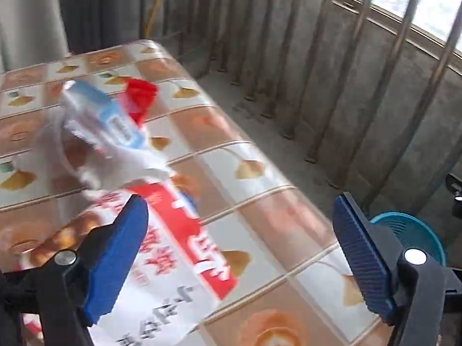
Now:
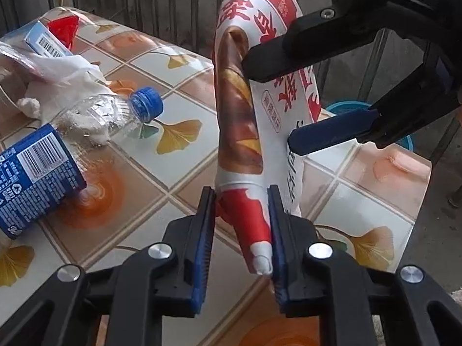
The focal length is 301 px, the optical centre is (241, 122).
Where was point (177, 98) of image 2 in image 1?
[235, 221]
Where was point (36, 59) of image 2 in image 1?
[104, 140]
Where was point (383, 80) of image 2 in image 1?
[442, 191]
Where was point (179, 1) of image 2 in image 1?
[269, 50]
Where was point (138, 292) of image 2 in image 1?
on the gripper
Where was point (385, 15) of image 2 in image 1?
moved
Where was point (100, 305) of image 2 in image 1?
on the gripper
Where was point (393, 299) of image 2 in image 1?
on the gripper
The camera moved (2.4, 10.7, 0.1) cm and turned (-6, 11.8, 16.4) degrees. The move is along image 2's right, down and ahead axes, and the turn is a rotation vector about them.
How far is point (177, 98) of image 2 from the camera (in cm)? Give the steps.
In image 1: (235, 221)
Lens distortion: small
Without the rotation = (235, 221) rotated by (6, -11.8, -16.4) degrees = (198, 195)
Parallax in y = 195 − 98 = 97 px
Pixels from centre = 195 − 122 = 73 px
Depth = (focal length × move down − pixels from centre × move ahead) / parallax = (301 × 10.7 − 73 × 0.1) / 97 = (3220.7 − 7.3) / 97 = 3213.4 / 97 = 33.1 cm
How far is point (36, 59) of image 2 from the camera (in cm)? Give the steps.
In image 1: (104, 140)
Lens distortion: too large to triangulate
Depth ≈ 26.2 cm
